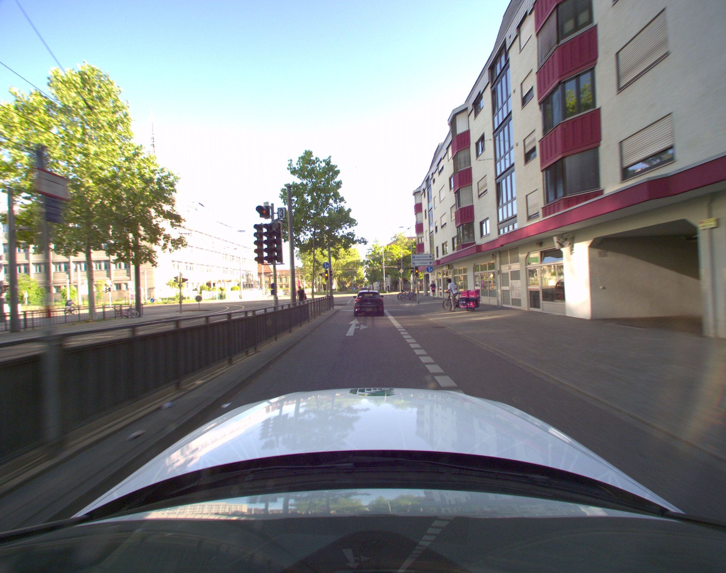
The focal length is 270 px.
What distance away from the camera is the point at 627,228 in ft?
27.5

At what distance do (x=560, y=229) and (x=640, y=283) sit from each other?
3.36m

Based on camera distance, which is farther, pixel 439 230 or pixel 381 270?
pixel 381 270

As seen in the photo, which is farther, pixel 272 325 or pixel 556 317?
pixel 556 317

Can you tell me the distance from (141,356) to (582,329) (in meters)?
10.3

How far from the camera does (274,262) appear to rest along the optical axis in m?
9.39

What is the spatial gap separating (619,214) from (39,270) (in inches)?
472

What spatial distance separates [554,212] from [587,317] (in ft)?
13.4

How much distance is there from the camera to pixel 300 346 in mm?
7318

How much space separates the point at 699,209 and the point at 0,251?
106 meters

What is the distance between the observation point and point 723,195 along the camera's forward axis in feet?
20.1

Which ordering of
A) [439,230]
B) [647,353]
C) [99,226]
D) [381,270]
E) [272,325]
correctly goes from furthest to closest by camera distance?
[381,270], [439,230], [99,226], [272,325], [647,353]

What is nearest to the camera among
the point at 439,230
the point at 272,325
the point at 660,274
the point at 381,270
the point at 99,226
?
the point at 272,325

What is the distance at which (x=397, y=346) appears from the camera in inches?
284

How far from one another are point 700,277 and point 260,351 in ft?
35.2

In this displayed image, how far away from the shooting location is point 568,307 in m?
11.0

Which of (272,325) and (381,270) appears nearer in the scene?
(272,325)

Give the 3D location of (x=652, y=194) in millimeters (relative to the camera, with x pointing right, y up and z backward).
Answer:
(6843, 2150, -6538)

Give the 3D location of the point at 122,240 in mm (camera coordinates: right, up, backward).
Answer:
(-15328, 2756, -16966)

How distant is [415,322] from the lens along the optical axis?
12.1 metres

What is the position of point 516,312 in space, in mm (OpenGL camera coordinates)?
(7121, -1323, -13063)

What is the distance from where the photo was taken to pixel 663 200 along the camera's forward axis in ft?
22.6

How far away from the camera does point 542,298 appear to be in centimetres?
1396
